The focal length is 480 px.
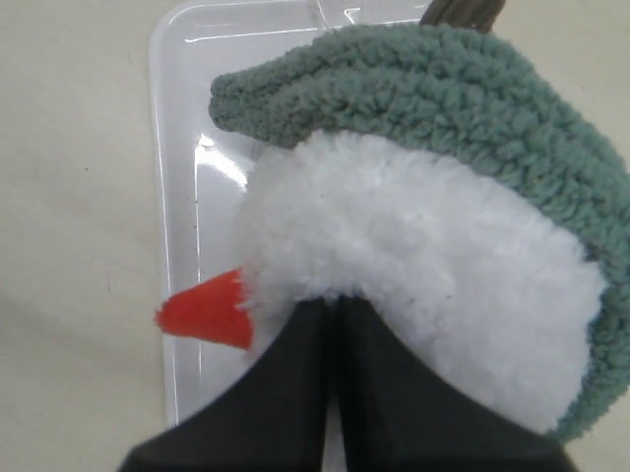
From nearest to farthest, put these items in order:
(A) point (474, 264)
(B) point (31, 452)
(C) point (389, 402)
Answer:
(C) point (389, 402) < (A) point (474, 264) < (B) point (31, 452)

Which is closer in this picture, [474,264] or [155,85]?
[474,264]

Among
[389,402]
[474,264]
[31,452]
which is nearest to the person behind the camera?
[389,402]

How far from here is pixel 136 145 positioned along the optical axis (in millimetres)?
283

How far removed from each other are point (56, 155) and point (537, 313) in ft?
0.877

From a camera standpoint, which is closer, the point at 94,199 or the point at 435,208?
the point at 435,208

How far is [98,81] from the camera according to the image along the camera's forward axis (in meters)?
0.286

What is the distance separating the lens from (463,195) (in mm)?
120

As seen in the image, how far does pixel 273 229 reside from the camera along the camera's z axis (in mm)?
130

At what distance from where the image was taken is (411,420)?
0.063 metres

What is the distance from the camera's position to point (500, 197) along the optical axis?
11.9 cm

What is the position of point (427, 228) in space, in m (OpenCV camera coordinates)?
(0.028, 0.003, 0.120)

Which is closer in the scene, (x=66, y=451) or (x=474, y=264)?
(x=474, y=264)

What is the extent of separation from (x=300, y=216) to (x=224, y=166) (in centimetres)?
16.5

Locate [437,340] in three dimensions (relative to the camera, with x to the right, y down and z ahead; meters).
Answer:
(0.030, 0.030, 0.118)

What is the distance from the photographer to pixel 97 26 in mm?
289

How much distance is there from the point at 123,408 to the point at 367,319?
226mm

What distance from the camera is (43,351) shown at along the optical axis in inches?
10.78

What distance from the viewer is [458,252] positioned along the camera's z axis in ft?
0.390

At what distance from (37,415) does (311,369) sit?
25.8 cm

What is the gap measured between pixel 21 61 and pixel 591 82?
33.6 cm

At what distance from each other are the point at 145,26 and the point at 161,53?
20 mm

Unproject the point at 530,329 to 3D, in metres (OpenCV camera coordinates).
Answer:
(0.052, 0.027, 0.117)
